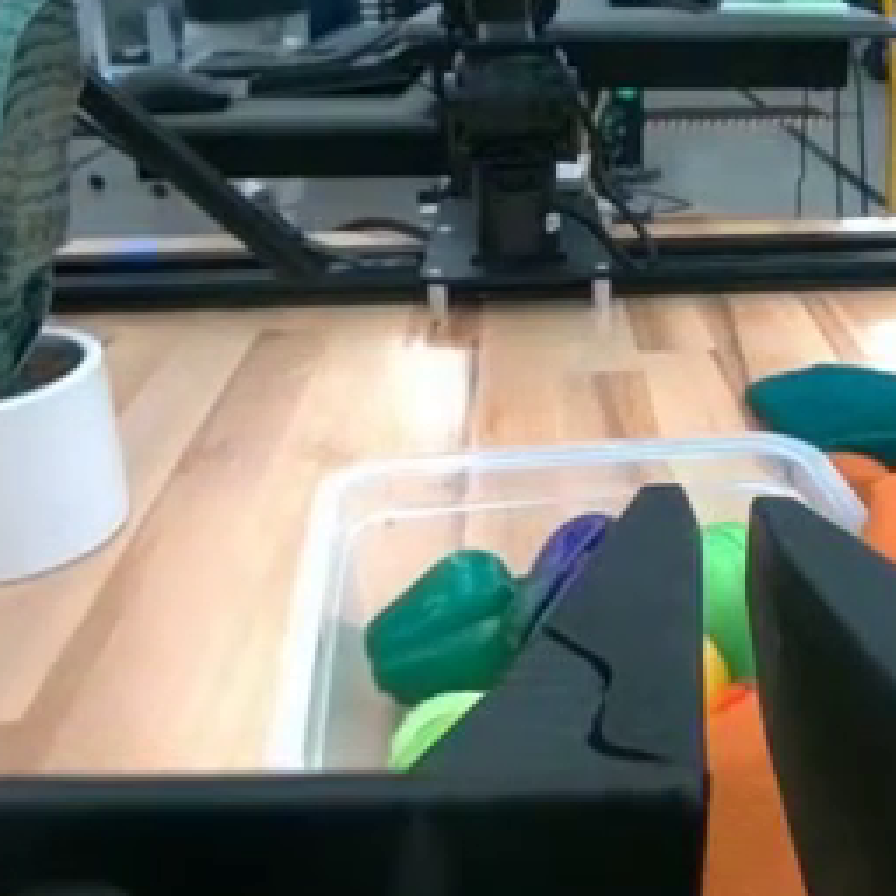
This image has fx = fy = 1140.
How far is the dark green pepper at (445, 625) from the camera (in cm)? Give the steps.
Actual span ≈ 4.5 cm
Edge pixels: (365, 644), (505, 612)
Span in the image = √((505 - 365)² + (644 - 612)²) = 144 px
Distance from the camera = focal length × actual span / span in the image = 1140 × 4.5 / 144 = 35.6 cm
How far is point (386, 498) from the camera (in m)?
0.382
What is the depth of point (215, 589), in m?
0.439
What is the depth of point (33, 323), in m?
0.447
